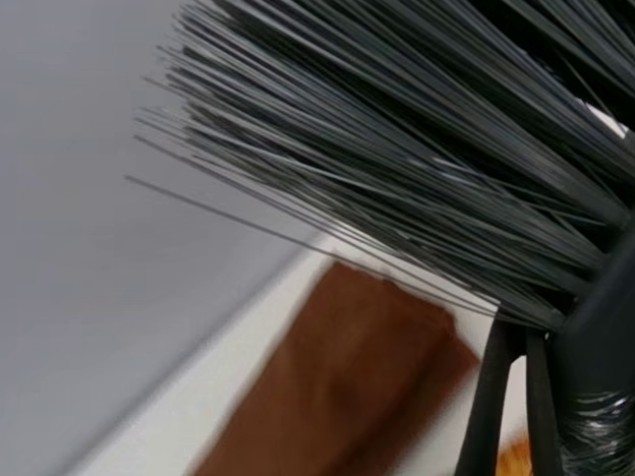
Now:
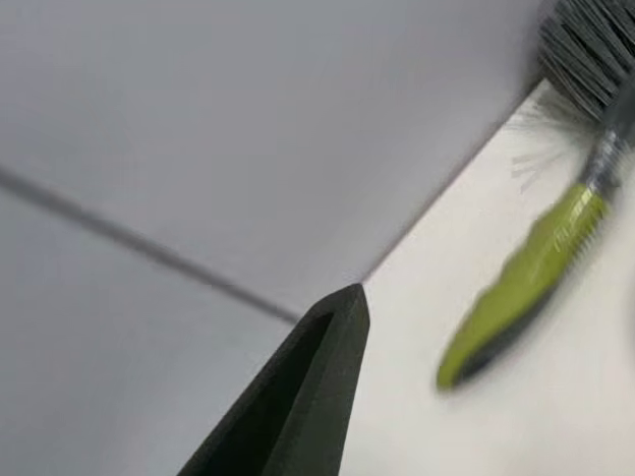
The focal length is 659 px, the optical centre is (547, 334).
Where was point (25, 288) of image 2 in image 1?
out of view
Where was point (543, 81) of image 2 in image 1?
out of view
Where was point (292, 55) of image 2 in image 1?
out of view
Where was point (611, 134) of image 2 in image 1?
out of view
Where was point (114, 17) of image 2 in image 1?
out of view
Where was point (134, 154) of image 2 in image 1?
out of view
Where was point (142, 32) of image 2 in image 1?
out of view
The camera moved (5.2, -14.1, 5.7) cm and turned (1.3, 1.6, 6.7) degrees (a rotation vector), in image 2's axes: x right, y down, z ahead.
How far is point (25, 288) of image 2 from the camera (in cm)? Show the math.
In image 1: out of view, so can't triangulate
Estimated depth ≈ 24.7 cm
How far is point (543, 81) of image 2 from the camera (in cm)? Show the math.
In image 1: out of view, so can't triangulate
Estimated depth ≈ 37.7 cm
